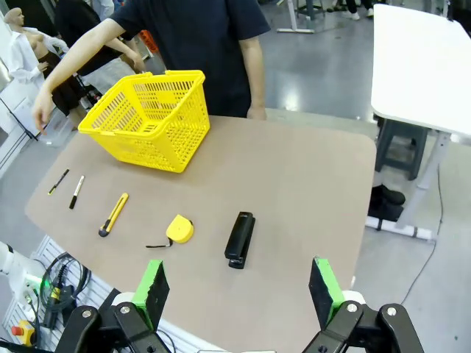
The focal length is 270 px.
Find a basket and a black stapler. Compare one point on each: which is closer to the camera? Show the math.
Basket: at (151, 120), depth ≈ 90.7 cm
Black stapler: at (241, 235), depth ≈ 53.2 cm
Compare the depths: 53.2 < 90.7
Closer: black stapler
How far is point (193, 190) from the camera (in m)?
0.69
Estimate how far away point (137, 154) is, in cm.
70.7
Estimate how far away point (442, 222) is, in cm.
126.8
